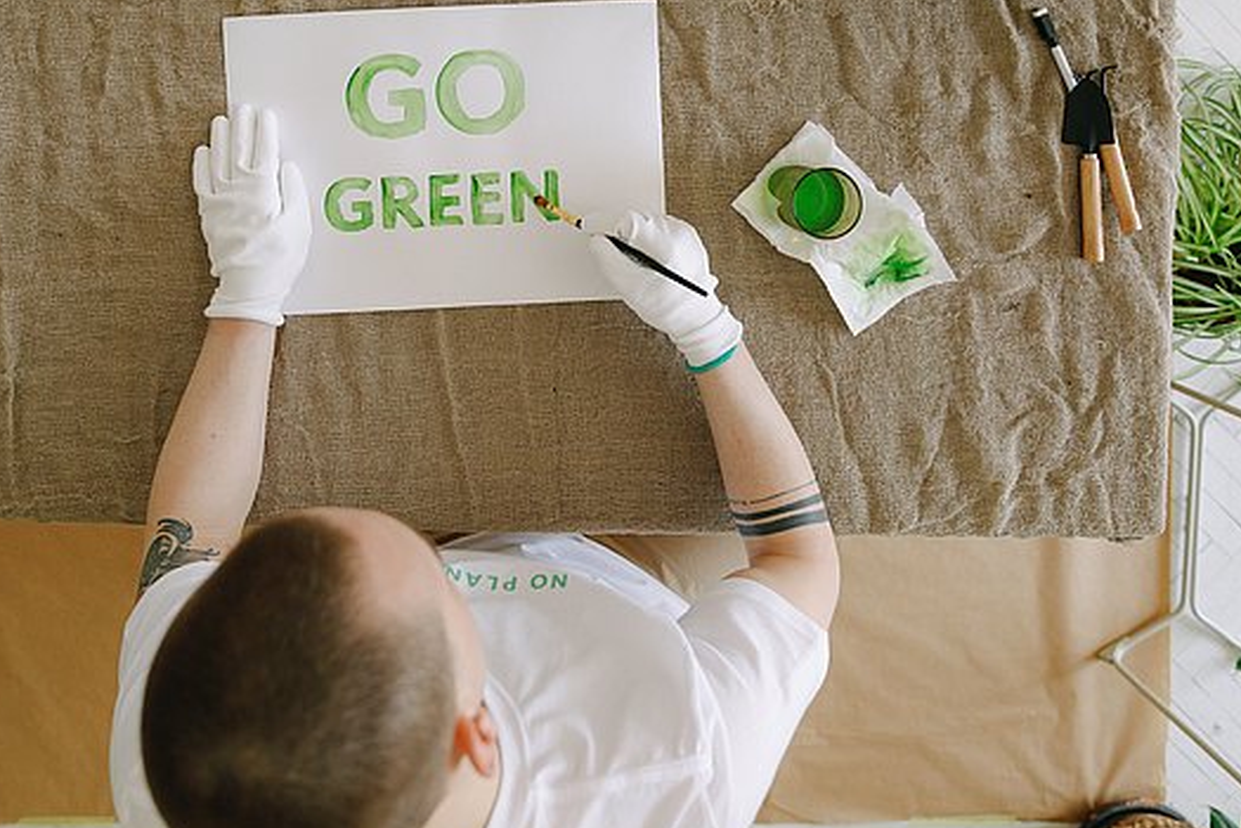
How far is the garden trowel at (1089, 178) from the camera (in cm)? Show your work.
Edge pixels: (1088, 74), (1084, 259)
Physical size ~ 14.5 cm
Apparent size = sqrt((1088 - 1084)**2 + (259 - 74)**2) = 185 px
Focal length ~ 1200 px
Depth = focal length * physical size / apparent size = 1200 * 14.5 / 185 = 94.1 cm
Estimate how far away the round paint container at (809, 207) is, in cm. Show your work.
Edge pixels: (768, 193), (861, 193)
Physical size ~ 7.2 cm
Apparent size = 861 - 768 = 93 px
Depth = focal length * physical size / apparent size = 1200 * 7.2 / 93 = 92.9 cm
